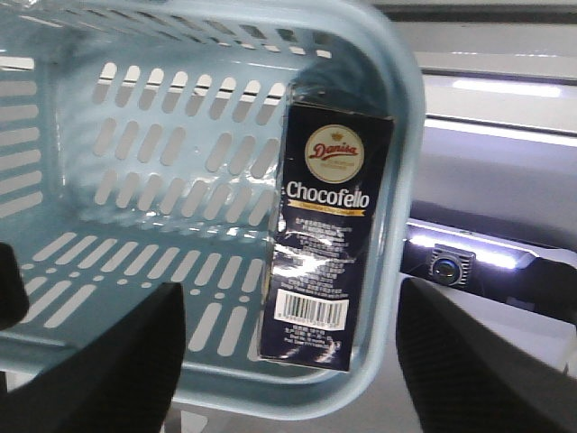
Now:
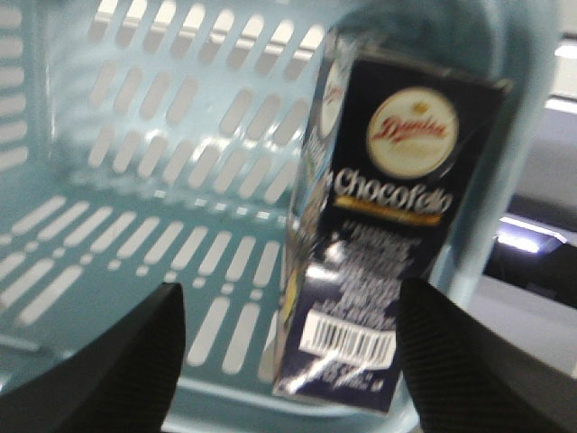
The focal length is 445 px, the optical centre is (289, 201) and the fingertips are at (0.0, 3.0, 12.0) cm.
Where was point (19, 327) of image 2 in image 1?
[46, 330]
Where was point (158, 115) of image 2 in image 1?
[153, 159]
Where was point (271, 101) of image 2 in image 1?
[248, 142]
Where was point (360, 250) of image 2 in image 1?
[309, 238]
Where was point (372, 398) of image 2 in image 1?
[335, 357]
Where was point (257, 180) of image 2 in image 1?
[240, 208]
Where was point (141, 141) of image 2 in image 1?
[139, 181]
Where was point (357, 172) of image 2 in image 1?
[300, 184]
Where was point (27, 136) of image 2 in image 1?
[41, 182]
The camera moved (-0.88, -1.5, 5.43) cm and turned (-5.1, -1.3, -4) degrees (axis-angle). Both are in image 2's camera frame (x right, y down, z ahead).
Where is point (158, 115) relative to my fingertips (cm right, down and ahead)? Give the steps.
In image 1: (153, 159)
Lens distortion: small
Corrected for the turn = (153, 159) rotated by (5.1, 1.3, 4) degrees = (167, 110)
Parallax in x = 167 − 158 = 9 px, too small to triangulate
Depth by eye ≈ 28.2 cm
Right of the camera = (x − centre x) × depth ÷ focal length = (158 − 289) × 28.2 ÷ 445 = -8.3 cm
Down from the camera = (y − centre y) × depth ÷ focal length = (115 − 201) × 28.2 ÷ 445 = -5.4 cm
From the fingertips = (right, down, depth) − fingertips = (-8.3, -5.4, 28.2) − (0.0, 3.0, 12.0) = (-8.3, -8.4, 16.2) cm
Between the fingers? no
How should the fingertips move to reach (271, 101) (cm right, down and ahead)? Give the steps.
In image 1: (248, 142)
Lens distortion: small
Corrected for the turn = (248, 142) rotated by (5.1, 1.3, 4) degrees = (263, 99)
Parallax in x = 263 − 271 = -8 px, too small to triangulate
Depth by eye ≈ 27.1 cm
Right of the camera = (x − centre x) × depth ÷ focal length = (271 − 289) × 27.1 ÷ 445 = -1.1 cm
Down from the camera = (y − centre y) × depth ÷ focal length = (101 − 201) × 27.1 ÷ 445 = -6.1 cm
From the fingertips = (right, down, depth) − fingertips = (-1.1, -6.1, 27.1) − (0.0, 3.0, 12.0) = (-1.1, -9.1, 15.1) cm
Between the fingers? no
